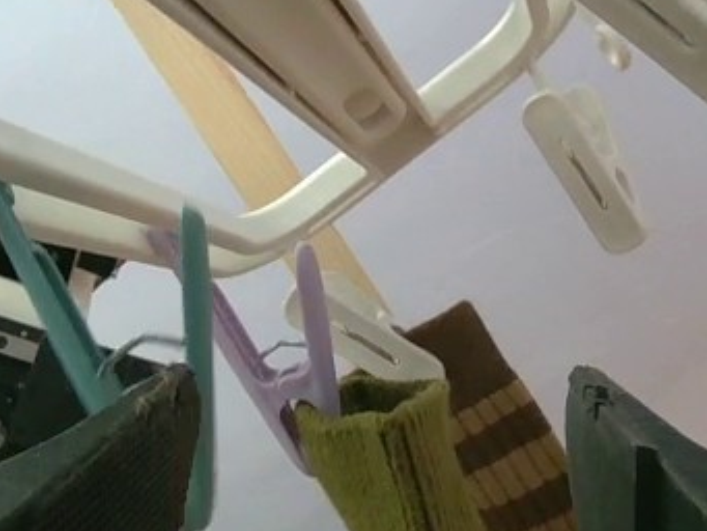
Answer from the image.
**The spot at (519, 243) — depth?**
73.7 cm.

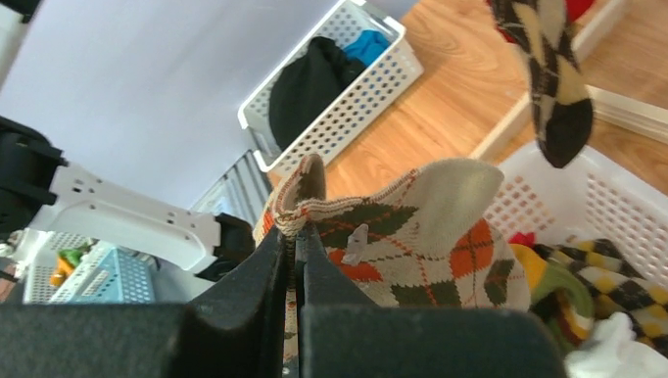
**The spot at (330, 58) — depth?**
67.6 cm.

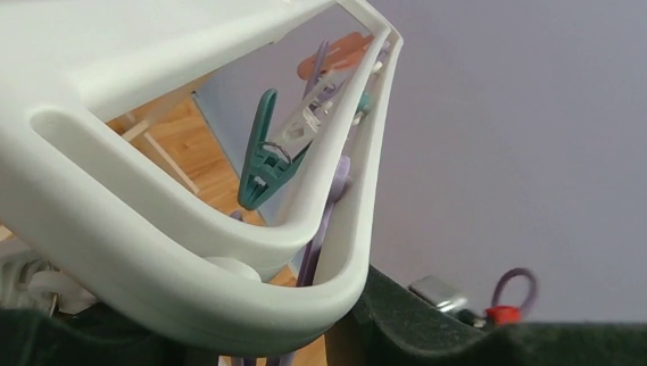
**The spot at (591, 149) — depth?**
72.7 cm.

